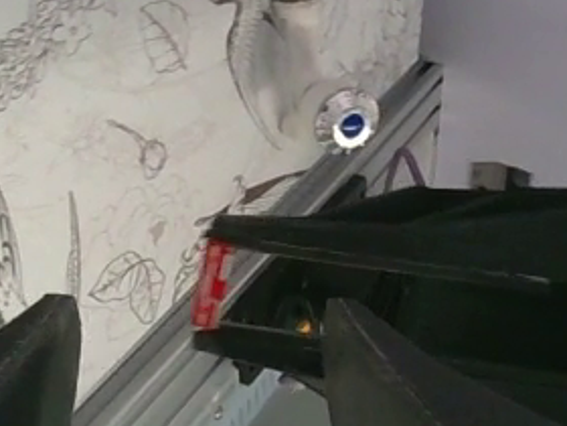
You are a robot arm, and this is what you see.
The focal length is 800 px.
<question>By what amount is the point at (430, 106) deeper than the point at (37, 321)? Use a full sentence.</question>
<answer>The difference in camera distance, the point at (430, 106) minus the point at (37, 321), is 66.8 cm.</answer>
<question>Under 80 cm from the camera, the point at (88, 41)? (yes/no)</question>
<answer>yes</answer>
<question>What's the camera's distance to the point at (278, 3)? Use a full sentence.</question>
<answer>The point at (278, 3) lies at roughly 45.1 cm from the camera.</answer>
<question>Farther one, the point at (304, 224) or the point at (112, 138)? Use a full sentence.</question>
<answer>Between the point at (304, 224) and the point at (112, 138), the one lying at greater depth is the point at (112, 138).</answer>
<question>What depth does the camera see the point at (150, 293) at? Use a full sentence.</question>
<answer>The distance between the camera and the point at (150, 293) comes out to 42.0 cm.</answer>
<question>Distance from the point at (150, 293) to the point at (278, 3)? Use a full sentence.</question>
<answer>Taking depth into account, the point at (278, 3) and the point at (150, 293) are 17.8 cm apart.</answer>
